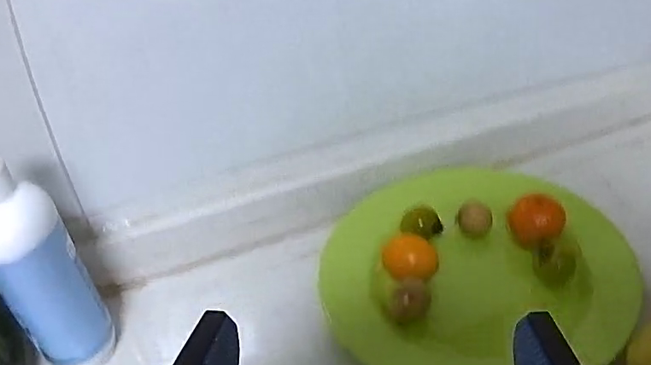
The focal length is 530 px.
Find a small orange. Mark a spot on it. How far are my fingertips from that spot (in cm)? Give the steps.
Where the fingertips would meet: at (374, 322), depth ≈ 13.1 cm
Small orange: at (407, 255), depth ≈ 34.2 cm
Ahead = object depth - fingertip depth = 34.2 - 13.1 = 21.1 cm
Right of the fingertips ≈ 2.1 cm
Down from the fingertips ≈ 1.1 cm
Total distance = √(ahead² + right² + down²) = √(21.1² + 2.1² + 1.1²) = 21.2 cm
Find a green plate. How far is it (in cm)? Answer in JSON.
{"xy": [450, 355], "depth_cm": 30.0}
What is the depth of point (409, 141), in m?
0.42
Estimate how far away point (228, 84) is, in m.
0.34
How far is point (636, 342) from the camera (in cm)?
26.4
